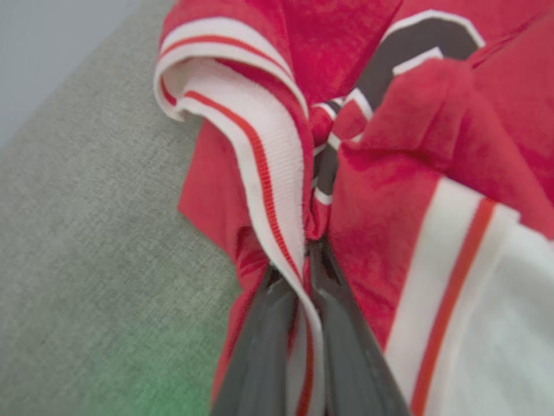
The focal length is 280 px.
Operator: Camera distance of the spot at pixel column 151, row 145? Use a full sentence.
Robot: Along the camera's viewing axis, the spot at pixel column 151, row 145 is 5.6 inches out.
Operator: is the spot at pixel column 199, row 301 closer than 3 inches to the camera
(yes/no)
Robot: no
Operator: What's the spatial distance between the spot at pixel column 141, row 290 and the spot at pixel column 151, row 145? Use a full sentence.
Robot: Between the spot at pixel column 141, row 290 and the spot at pixel column 151, row 145, the distance is 2.6 inches.
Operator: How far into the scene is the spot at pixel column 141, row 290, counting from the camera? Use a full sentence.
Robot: The spot at pixel column 141, row 290 sits 4.8 inches from the camera.
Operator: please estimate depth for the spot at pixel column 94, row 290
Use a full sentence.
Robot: The photo places the spot at pixel column 94, row 290 at a depth of 5.0 inches.
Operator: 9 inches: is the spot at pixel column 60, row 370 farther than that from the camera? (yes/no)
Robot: no
